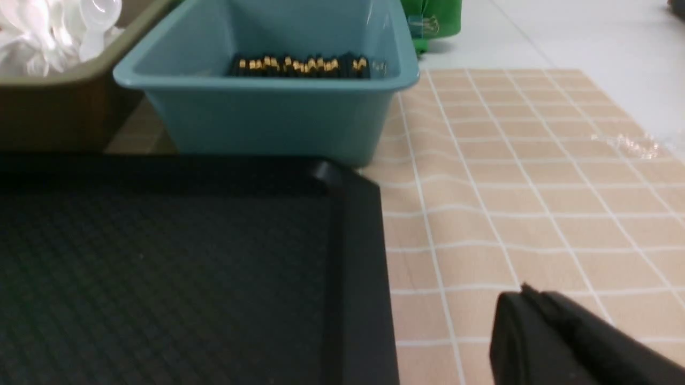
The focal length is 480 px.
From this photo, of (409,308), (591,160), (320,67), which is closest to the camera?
(409,308)

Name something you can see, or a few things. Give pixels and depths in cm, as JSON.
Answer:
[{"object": "table", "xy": [535, 187], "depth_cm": 40.8}]

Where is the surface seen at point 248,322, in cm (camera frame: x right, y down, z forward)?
(-6.1, 7.1, 28.5)

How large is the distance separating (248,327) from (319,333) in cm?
4.2

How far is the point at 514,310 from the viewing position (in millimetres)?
99

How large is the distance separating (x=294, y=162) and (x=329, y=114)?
55mm

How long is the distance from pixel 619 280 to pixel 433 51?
42.8 cm

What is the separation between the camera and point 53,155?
40.2 centimetres

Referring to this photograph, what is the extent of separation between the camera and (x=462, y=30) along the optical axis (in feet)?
2.39

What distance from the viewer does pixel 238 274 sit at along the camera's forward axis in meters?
0.32

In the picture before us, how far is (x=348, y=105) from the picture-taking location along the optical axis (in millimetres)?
365

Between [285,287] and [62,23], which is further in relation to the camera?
[62,23]

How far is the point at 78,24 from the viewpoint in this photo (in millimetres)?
466

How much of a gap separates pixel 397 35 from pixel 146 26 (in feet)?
0.76

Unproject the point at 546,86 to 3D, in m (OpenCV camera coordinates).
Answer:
(0.228, -0.135, 0.572)

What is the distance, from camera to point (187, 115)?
14.60 inches

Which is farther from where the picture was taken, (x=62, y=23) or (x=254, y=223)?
(x=62, y=23)

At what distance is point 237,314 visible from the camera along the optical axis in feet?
0.95
